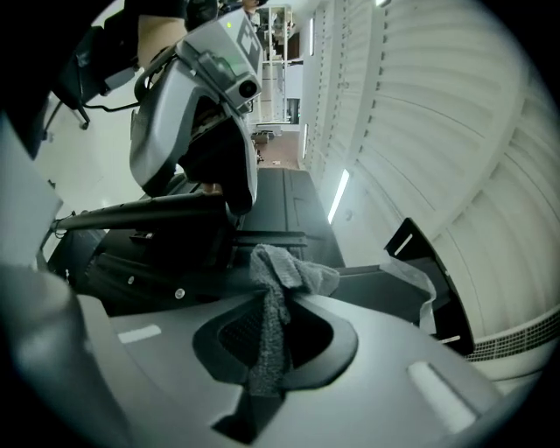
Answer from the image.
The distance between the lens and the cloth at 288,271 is 0.3 ft.
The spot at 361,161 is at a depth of 6.0 ft.
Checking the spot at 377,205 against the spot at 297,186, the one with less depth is the spot at 297,186.
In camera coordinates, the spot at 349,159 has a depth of 6.6 ft.
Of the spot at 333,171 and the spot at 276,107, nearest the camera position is the spot at 333,171.
